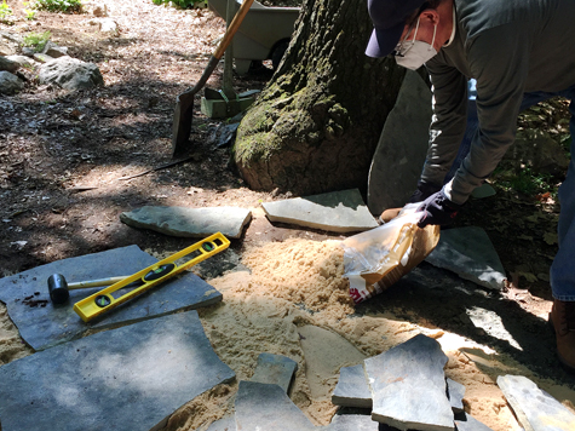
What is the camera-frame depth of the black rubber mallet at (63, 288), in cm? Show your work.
Edge pixels: (48, 278), (125, 278)
Real span parallel to the image plane ~ 35.7 cm
Apparent span = 125 - 48 = 77 px
Focal length ~ 560 px
Distance = focal length * real span / apparent span = 560 * 35.7 / 77 = 259.6 cm
